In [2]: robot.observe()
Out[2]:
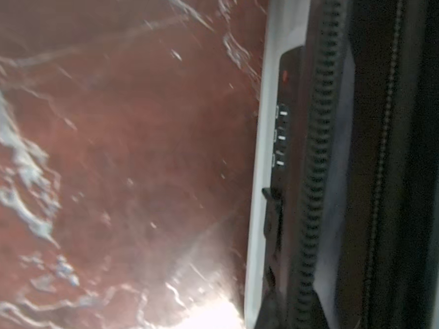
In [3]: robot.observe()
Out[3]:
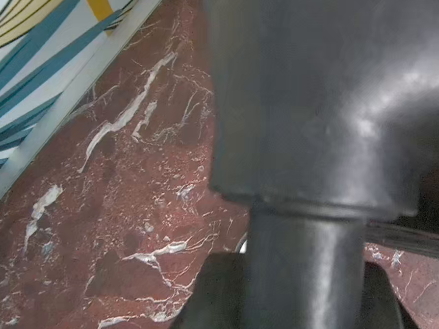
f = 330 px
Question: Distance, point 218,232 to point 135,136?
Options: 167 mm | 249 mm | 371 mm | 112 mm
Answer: 112 mm

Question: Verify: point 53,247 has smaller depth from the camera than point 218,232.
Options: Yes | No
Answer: No

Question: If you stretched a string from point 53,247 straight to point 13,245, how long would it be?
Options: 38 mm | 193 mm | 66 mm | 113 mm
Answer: 38 mm

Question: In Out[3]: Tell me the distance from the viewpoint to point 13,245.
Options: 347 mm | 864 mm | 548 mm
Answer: 347 mm

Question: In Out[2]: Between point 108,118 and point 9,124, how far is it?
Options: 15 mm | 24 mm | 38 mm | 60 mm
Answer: 38 mm

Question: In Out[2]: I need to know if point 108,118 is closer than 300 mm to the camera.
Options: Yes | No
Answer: Yes

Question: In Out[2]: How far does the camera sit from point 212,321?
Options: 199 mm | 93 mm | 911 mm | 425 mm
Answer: 199 mm

